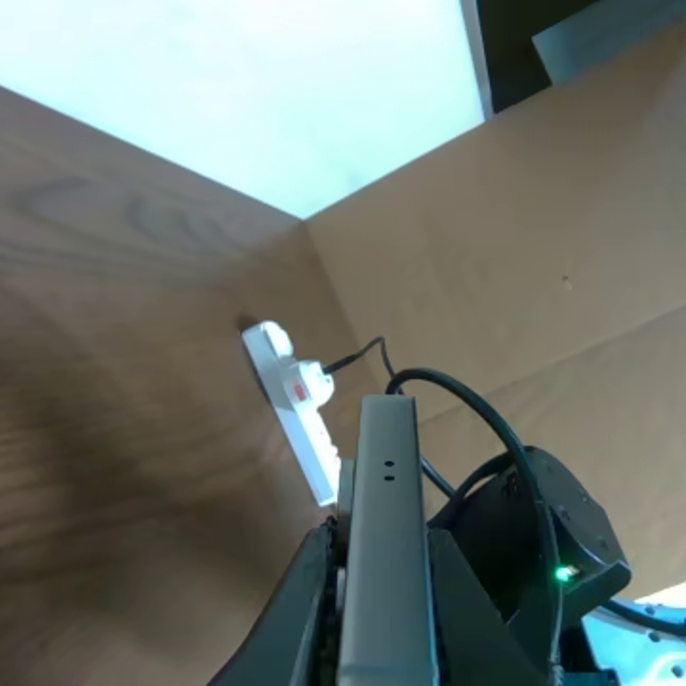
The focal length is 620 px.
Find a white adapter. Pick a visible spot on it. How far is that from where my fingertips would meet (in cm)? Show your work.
Where the fingertips would meet: at (393, 563), depth ≈ 9.5 cm
White adapter: at (300, 387), depth ≈ 64.2 cm
Ahead = object depth - fingertip depth = 64.2 - 9.5 = 54.7 cm
Right of the fingertips ≈ -10.2 cm
Down from the fingertips ≈ 1.2 cm
Straight-line distance = √(ahead² + right² + down²) = √(54.7² + (-10.2)² + 1.2²) = 55.7 cm
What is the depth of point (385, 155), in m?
0.968
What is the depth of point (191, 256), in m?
0.634
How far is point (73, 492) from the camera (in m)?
0.358
